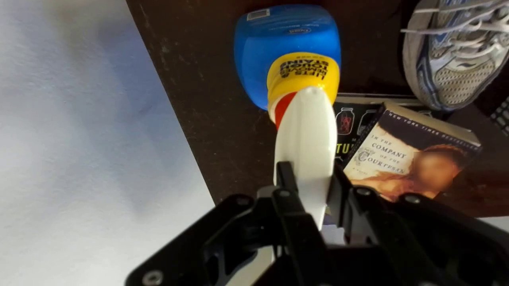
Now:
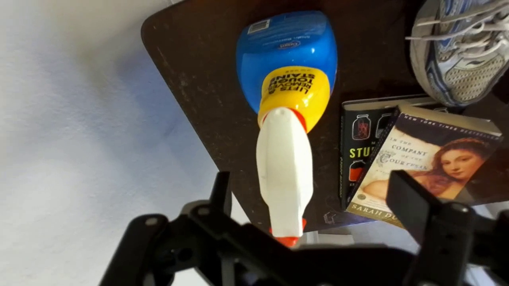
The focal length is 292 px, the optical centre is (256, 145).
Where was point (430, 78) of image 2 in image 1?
[420, 76]
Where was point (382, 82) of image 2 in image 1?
[370, 78]
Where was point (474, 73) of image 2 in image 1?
[463, 76]
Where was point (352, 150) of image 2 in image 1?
hidden
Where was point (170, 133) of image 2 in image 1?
[147, 111]
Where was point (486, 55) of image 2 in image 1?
[478, 56]
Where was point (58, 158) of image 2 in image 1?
[15, 113]
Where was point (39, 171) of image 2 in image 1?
out of view
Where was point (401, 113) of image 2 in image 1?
[386, 110]
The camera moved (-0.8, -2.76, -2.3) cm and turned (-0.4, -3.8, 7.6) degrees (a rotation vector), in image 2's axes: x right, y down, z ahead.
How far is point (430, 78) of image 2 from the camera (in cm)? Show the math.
In image 1: (420, 76)
Lens distortion: small
Without the rotation = (420, 76) rotated by (0.4, 3.8, -7.6) degrees = (435, 48)
Shift in y = 48 − 78 = -30 px
Pixels from centre = 48 − 145 = -97 px
Depth = (focal length × move down − pixels from centre × move ahead) / shift = (292 × (-2.76) − (-97) × (-2.3)) / (-30) = (-805.92 − 223.1) / (-30) = -1029.02 / (-30) = 34.3 cm
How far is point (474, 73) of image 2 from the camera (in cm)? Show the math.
In image 1: (463, 76)
Lens distortion: small
Without the rotation = (463, 76) rotated by (0.4, 3.8, -7.6) degrees = (482, 41)
Shift in y = 41 − 73 = -32 px
Pixels from centre = 41 − 145 = -104 px
Depth = (focal length × move down − pixels from centre × move ahead) / shift = (292 × (-2.76) − (-104) × (-2.3)) / (-32) = (-805.92 − 239.2) / (-32) = -1045.12 / (-32) = 32.7 cm
